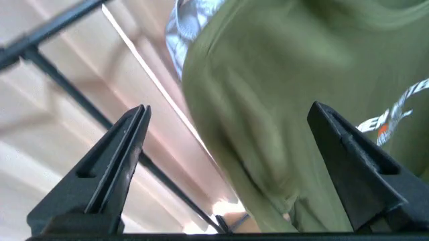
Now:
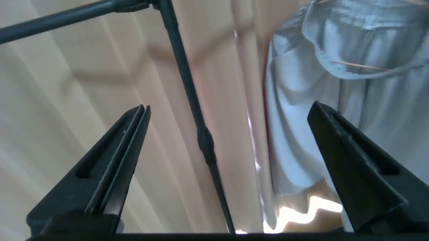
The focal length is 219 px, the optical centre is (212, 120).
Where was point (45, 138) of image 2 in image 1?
out of view
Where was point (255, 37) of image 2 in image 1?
[146, 42]
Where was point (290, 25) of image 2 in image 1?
[170, 23]
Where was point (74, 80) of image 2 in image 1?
out of view
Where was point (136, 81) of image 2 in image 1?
[57, 114]
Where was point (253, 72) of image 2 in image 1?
[159, 71]
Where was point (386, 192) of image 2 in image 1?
on the gripper
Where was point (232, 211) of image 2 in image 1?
[202, 190]
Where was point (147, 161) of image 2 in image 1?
hidden
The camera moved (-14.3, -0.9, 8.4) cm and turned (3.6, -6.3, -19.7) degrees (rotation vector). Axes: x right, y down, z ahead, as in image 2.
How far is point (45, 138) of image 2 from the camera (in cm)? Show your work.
In image 1: out of view, so can't triangulate
Depth by eye ≈ 54.9 cm
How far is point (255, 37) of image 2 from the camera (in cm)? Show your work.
In image 1: (146, 42)
Lens distortion: small
Without the rotation = (146, 42) rotated by (-3.6, 6.3, 19.7) degrees = (199, 45)
Disparity in x = 199 - 255 = -56 px
Pixels from centre = 199 - 212 = -13 px
Depth = (focal length · move right - pixels from centre · move ahead) / disparity = (219 · (-14.3) - (-13) · 8.4) / (-56) = (-3131.7 - (-109.2)) / (-56) = -3022.5 / (-56) = 54.0 cm
